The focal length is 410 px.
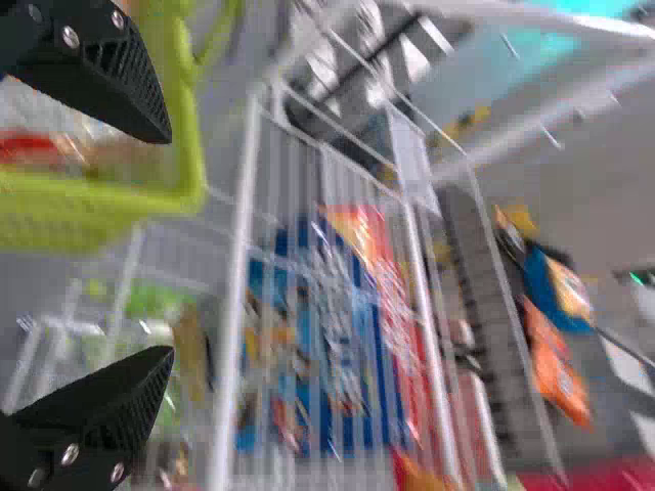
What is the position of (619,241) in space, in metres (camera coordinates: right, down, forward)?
(1.156, -0.005, 1.607)

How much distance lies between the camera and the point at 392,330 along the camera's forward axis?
1.428 feet

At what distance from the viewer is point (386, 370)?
41.8cm

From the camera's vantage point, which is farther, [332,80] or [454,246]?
[332,80]

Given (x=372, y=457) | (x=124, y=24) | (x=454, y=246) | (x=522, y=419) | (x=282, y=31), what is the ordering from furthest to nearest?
1. (x=282, y=31)
2. (x=454, y=246)
3. (x=522, y=419)
4. (x=372, y=457)
5. (x=124, y=24)

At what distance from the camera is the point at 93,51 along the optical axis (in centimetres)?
10.9

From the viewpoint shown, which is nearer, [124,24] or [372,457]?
[124,24]

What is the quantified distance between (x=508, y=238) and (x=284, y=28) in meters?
1.953

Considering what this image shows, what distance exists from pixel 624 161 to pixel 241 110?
1446 millimetres

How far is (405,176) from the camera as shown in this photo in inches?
66.31

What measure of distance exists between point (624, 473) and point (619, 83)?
1.171ft

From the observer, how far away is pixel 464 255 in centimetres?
111.7

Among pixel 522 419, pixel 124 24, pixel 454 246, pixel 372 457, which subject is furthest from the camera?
pixel 454 246

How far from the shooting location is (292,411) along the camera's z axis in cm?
39.9

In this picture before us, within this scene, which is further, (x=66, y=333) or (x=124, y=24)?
(x=66, y=333)

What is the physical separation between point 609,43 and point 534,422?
0.867 meters

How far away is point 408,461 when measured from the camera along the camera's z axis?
13.05 inches

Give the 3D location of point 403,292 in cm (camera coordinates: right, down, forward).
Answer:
(8.4, 5.8, 47.7)

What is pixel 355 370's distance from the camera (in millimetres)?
410

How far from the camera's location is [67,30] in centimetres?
10.0

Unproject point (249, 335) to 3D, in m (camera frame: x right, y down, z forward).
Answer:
(-0.094, 0.104, 0.457)

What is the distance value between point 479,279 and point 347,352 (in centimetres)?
79.2

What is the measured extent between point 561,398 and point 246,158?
3.435 feet
